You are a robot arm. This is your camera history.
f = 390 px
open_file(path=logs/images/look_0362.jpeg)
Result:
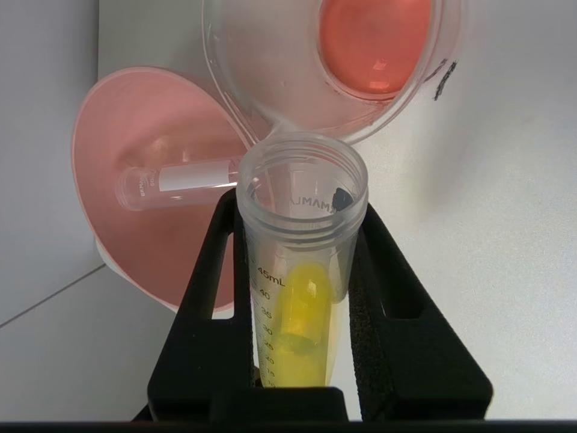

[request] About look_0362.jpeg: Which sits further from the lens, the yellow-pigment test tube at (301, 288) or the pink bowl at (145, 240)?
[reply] The pink bowl
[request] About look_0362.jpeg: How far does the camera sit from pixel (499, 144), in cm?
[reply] 20.8 cm
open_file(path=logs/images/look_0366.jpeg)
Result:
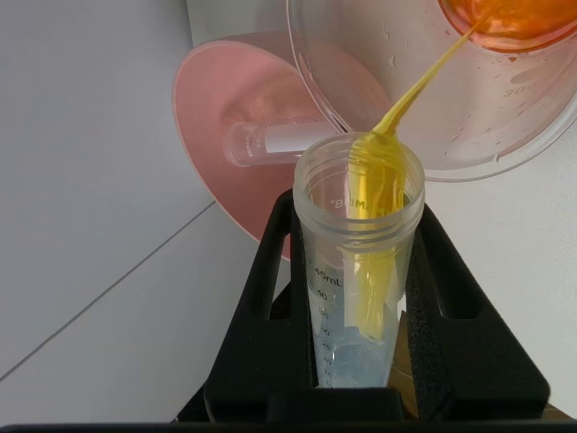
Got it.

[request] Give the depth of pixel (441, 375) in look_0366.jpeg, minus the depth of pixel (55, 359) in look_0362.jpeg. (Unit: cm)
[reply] -34.3 cm
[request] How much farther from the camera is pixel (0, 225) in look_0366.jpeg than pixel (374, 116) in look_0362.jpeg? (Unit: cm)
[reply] 3.8 cm
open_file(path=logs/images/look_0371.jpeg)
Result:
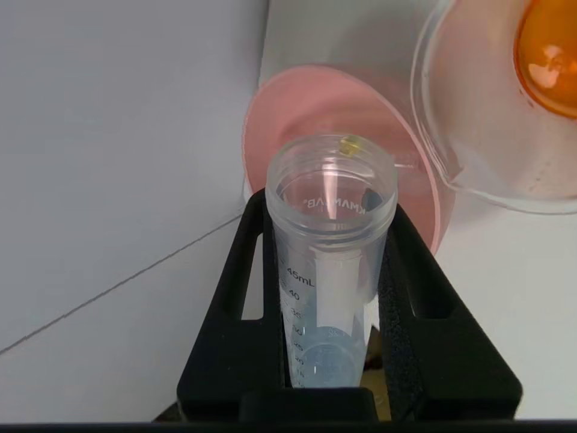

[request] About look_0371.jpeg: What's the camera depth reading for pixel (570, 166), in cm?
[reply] 20.6 cm
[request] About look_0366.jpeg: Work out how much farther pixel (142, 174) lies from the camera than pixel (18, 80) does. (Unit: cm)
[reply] 11.3 cm
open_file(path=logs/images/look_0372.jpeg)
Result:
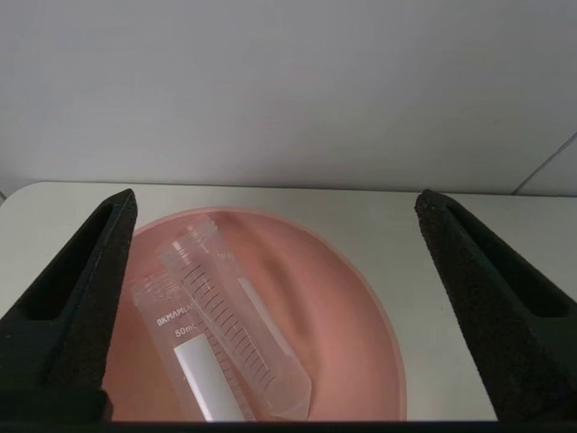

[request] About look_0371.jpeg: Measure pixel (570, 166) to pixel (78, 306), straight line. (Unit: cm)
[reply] 38.3 cm
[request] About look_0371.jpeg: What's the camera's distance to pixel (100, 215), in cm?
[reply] 30.3 cm
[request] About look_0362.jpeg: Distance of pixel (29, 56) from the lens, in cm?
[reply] 24.8 cm
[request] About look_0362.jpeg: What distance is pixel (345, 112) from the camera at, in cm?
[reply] 23.1 cm
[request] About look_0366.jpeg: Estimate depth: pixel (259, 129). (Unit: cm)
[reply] 25.9 cm
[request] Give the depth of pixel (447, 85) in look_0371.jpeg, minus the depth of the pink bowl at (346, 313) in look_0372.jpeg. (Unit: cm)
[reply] -4.1 cm
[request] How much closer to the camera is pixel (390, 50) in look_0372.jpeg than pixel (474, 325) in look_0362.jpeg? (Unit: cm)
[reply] 5.7 cm
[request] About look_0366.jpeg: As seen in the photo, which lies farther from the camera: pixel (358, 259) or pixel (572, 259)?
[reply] Pixel (572, 259)
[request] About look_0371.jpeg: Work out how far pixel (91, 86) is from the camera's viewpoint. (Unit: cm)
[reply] 23.5 cm
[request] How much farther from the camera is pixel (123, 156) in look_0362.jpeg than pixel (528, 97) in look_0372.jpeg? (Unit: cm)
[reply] 3.6 cm
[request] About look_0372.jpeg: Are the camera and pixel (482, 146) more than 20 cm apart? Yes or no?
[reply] Yes
